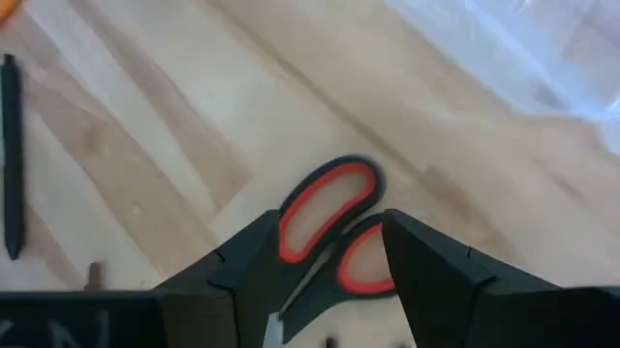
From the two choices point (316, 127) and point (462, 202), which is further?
point (316, 127)

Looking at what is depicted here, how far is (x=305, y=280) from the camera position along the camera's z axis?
168 mm

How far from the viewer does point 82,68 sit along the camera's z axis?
218 mm

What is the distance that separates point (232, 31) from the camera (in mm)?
194

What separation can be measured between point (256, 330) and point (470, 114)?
143mm

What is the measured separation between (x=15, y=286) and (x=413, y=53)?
29.4 cm

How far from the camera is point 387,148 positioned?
0.17m

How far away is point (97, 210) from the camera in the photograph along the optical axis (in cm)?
20.4

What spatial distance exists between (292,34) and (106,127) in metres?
0.14

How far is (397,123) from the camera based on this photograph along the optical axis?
167 millimetres

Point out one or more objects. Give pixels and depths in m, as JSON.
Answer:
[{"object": "red-handled scissors", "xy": [333, 227], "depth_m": 0.168}]

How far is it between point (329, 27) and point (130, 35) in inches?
5.37

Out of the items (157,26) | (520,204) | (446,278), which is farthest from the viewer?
(157,26)

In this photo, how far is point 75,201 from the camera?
0.684ft

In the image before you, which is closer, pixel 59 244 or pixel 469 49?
pixel 469 49

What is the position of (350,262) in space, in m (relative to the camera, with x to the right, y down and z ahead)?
(0.022, 0.046, 0.165)

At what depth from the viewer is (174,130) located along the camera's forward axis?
197 millimetres

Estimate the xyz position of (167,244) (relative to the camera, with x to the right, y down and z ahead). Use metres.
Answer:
(-0.085, 0.043, 0.190)
